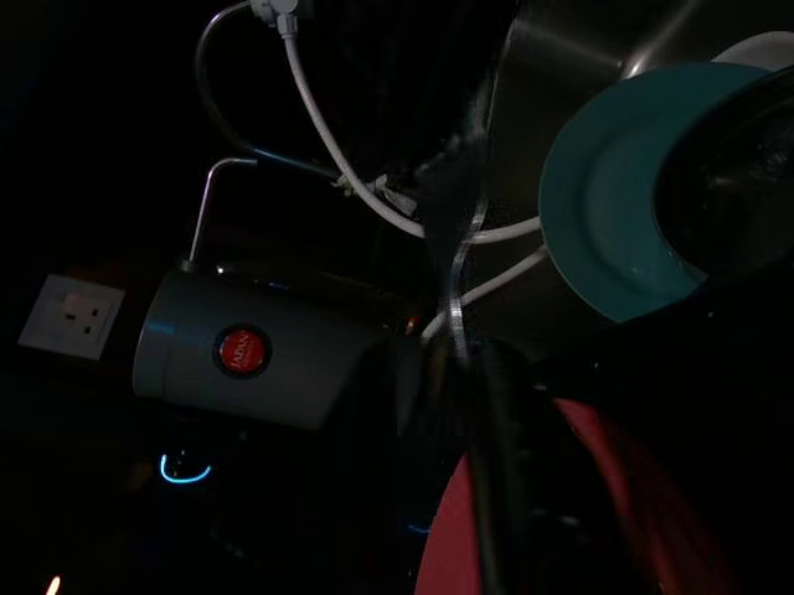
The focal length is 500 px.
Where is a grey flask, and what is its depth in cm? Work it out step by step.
Location: (256, 360)
Edge pixels: (243, 416), (273, 293)
Size in the image = sqrt((273 - 243)^2 + (416 - 293)^2) = 127 px
Actual size ≈ 11.4 cm
Distance from the camera = focal length * actual size / size in the image = 500 * 11.4 / 127 = 44.9 cm
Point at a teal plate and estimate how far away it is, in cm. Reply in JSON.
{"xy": [601, 211], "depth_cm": 36.3}
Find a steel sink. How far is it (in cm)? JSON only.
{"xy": [582, 76], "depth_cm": 54.0}
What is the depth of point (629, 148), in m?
0.348
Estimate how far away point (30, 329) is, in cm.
48.9
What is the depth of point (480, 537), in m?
0.071
